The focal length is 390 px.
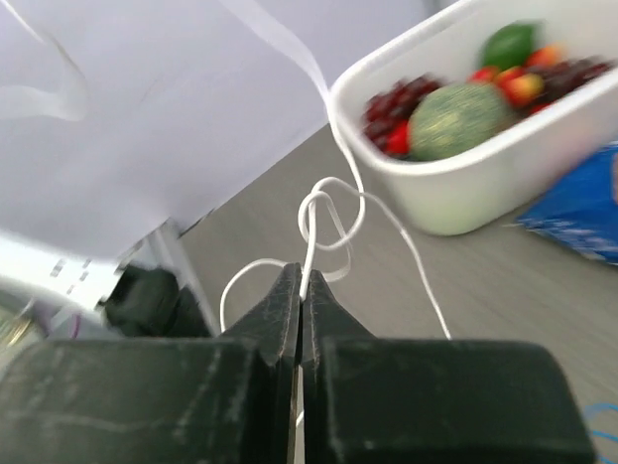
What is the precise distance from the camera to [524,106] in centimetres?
50.7

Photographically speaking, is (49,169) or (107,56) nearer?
(107,56)

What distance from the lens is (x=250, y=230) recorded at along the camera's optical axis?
659mm

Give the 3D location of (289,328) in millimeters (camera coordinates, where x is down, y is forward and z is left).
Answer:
(22, 88, 5)

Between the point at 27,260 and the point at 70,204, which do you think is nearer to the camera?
the point at 27,260

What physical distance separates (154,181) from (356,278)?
1.467ft

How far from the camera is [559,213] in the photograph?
41.0 centimetres

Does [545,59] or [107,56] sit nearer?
[545,59]

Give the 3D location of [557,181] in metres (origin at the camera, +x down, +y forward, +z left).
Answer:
(-0.056, 0.429, -0.278)

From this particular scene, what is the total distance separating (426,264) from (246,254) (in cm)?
28.5

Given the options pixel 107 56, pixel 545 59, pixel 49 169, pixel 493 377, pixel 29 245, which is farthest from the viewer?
pixel 49 169

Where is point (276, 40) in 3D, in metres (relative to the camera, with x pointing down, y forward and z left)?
(-0.351, 0.706, 0.060)

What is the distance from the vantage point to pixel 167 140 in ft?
2.309

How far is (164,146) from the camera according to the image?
70.7 cm

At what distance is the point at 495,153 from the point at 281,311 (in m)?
0.319

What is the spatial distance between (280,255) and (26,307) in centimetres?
52.9

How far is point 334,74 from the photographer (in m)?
0.797

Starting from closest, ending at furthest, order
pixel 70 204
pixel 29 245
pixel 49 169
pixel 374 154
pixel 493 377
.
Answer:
1. pixel 493 377
2. pixel 374 154
3. pixel 29 245
4. pixel 49 169
5. pixel 70 204

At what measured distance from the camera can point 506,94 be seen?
1.677 ft

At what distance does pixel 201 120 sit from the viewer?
0.715 meters

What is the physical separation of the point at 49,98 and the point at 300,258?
45.7cm

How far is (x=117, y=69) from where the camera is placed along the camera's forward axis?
61.1cm

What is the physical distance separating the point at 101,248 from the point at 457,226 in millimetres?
648
